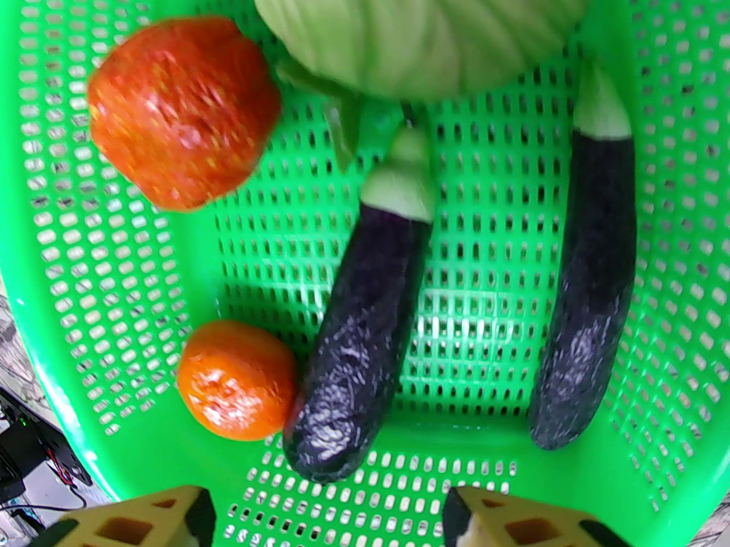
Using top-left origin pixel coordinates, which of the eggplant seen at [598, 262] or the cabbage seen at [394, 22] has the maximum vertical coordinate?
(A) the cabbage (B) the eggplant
(B)
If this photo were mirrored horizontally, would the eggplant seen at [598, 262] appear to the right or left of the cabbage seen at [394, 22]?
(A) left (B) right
(A)
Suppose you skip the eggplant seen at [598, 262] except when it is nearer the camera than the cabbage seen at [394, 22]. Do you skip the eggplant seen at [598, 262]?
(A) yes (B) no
(A)
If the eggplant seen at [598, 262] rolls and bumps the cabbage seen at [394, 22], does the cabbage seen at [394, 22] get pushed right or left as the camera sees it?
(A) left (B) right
(A)
